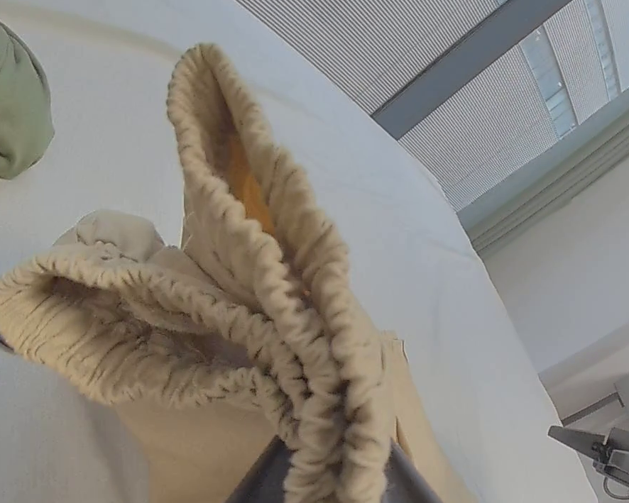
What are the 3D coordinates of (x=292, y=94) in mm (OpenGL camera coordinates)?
(-45, 320, -711)

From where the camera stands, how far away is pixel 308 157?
56.7 centimetres

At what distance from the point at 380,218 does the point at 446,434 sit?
38.7 centimetres

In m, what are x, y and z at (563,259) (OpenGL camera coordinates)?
(1.373, -0.051, -1.794)

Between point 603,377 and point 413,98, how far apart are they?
2051 millimetres

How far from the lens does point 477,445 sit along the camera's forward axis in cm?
45.0

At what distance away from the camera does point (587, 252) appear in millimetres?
1714

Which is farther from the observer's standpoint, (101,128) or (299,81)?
(299,81)

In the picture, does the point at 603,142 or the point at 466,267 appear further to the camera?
the point at 603,142

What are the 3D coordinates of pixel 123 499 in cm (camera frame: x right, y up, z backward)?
(-9.4, -12.3, -15.0)

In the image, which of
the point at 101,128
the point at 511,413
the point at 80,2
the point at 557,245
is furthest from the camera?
the point at 557,245

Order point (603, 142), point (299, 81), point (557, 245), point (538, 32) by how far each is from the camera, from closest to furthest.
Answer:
point (299, 81), point (538, 32), point (603, 142), point (557, 245)

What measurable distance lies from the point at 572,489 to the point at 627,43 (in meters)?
1.921

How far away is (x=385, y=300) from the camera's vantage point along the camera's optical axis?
486 millimetres

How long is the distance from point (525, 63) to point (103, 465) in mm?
1765

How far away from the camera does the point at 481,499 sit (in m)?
0.378

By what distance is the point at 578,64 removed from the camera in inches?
52.84

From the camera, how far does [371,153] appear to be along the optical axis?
3.052 ft

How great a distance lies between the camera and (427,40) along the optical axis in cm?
126.3

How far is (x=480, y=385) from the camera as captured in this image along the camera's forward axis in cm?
58.0

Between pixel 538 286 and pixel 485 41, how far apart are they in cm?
133.5

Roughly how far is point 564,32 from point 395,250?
55.65 inches

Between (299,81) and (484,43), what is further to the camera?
(484,43)
